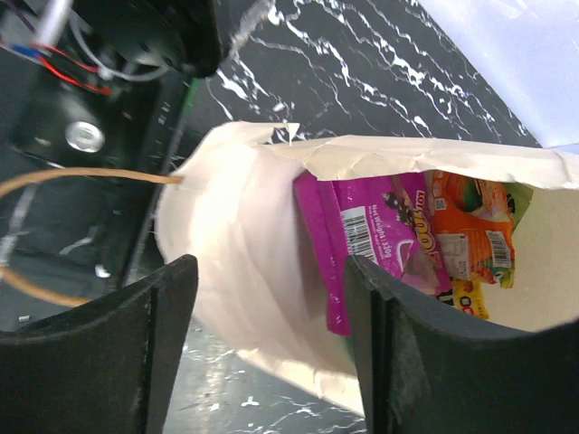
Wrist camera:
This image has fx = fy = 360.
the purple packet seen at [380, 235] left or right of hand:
Right.
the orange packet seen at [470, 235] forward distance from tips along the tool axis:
0.117 m.
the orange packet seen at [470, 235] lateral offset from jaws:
Right: 0.181 m.
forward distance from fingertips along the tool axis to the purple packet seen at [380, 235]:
0.077 m.
